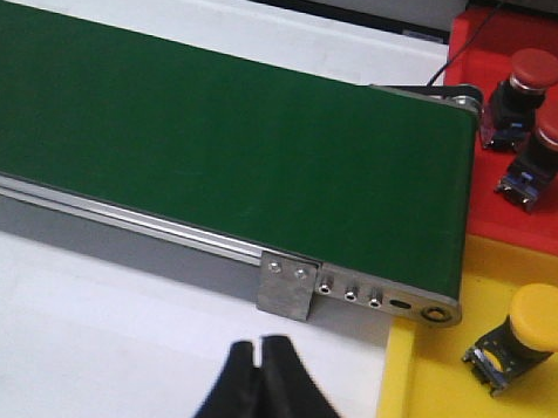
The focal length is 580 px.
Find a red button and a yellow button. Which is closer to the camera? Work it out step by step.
Red button: pixel (536, 67), depth: about 41.1 cm
Yellow button: pixel (546, 319), depth: about 29.8 cm
Depths: 29.8 < 41.1
Closer: yellow button
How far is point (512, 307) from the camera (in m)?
0.303
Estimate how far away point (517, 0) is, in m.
0.486
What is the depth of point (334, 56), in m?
0.528
